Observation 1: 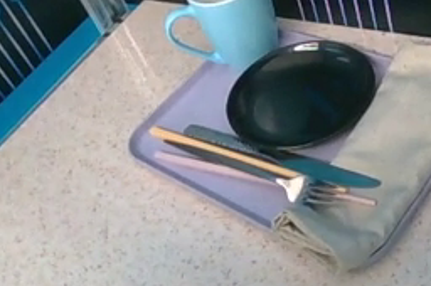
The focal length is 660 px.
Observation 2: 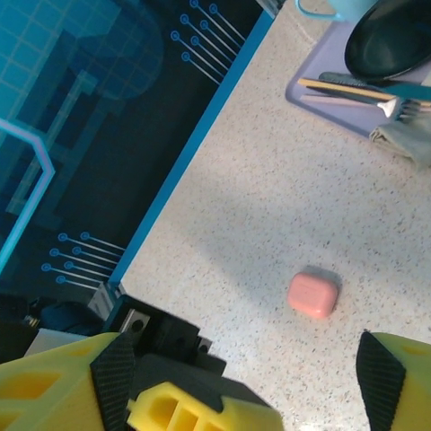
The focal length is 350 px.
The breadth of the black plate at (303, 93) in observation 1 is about 151 mm.
